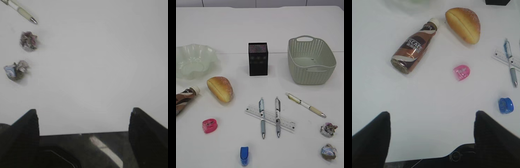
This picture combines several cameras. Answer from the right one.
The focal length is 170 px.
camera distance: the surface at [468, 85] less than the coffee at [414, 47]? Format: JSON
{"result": false}
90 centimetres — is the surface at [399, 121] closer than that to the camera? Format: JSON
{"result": true}
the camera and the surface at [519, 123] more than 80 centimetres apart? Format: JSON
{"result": false}
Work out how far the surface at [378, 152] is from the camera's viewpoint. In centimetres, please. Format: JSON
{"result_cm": 9.6}
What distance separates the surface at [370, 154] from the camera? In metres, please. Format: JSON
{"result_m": 0.086}
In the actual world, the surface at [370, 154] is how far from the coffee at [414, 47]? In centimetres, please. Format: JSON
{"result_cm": 33.5}
